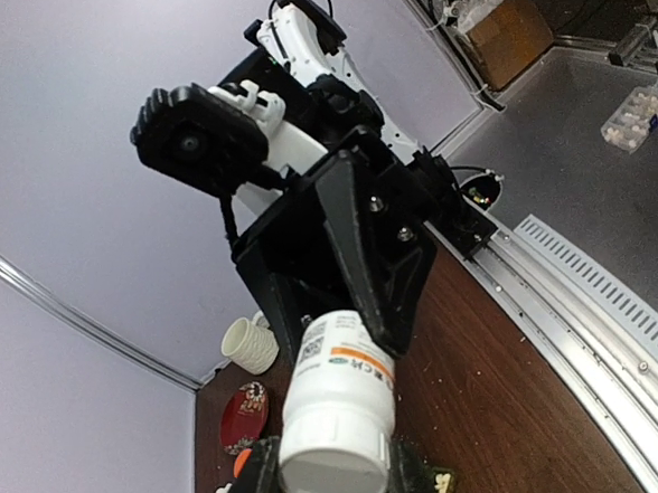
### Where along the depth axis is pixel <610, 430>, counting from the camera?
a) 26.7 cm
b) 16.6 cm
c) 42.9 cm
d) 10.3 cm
a

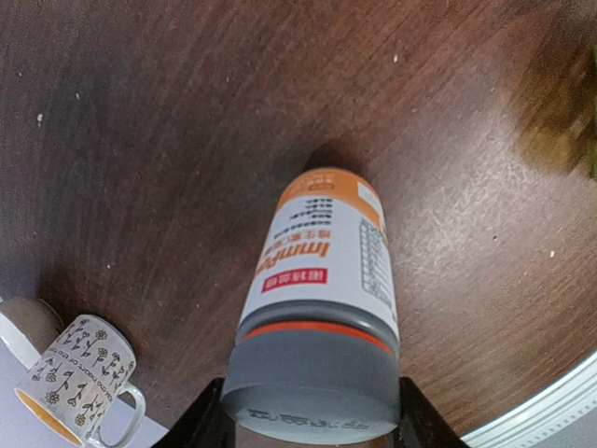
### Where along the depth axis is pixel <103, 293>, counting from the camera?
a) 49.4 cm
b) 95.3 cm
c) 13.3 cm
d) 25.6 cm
d

